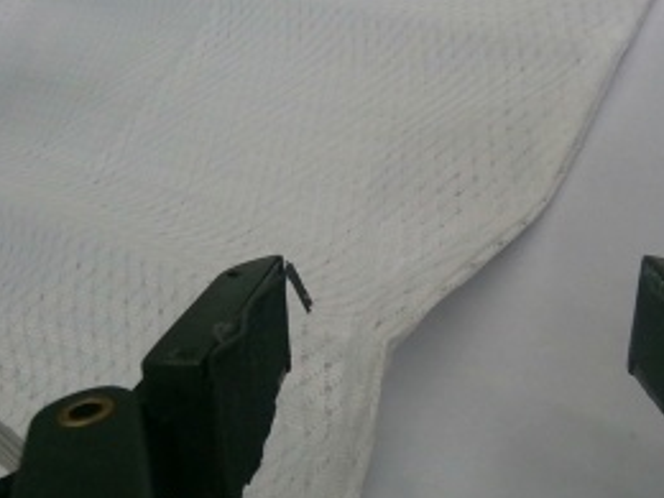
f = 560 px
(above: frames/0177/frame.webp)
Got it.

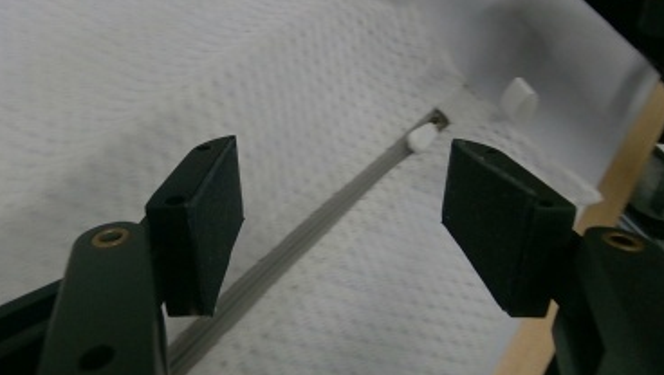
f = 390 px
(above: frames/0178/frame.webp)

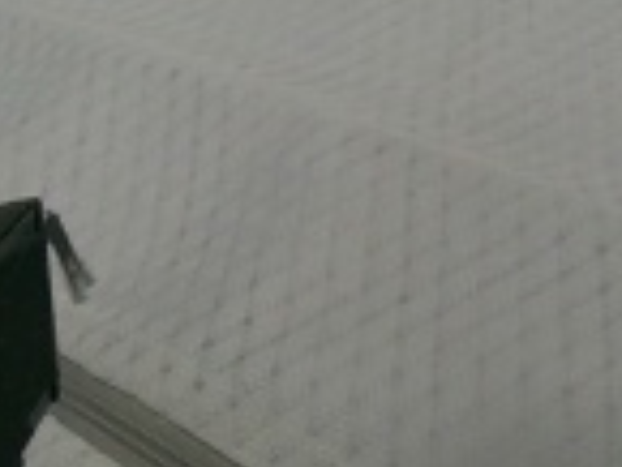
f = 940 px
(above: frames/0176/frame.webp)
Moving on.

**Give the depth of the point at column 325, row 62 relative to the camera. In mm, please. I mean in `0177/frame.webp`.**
About 246 millimetres

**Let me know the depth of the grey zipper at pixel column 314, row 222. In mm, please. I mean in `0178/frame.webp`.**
About 158 millimetres

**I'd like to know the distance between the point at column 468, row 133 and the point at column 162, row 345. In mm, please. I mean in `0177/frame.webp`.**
About 155 millimetres

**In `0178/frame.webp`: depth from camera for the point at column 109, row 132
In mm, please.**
About 143 millimetres

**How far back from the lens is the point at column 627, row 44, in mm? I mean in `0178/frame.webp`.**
About 306 millimetres

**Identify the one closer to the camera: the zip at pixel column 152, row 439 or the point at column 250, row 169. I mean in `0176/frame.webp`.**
The zip at pixel column 152, row 439

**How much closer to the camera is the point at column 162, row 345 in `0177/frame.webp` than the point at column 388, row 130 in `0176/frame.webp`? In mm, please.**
118 millimetres

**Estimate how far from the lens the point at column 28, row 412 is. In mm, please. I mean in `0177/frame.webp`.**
About 194 millimetres

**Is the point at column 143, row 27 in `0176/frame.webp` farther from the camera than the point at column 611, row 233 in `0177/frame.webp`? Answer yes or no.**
Yes

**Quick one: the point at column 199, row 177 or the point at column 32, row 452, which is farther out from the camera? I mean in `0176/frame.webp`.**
The point at column 199, row 177

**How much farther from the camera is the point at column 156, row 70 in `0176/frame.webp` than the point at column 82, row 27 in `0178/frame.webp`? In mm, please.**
57 millimetres

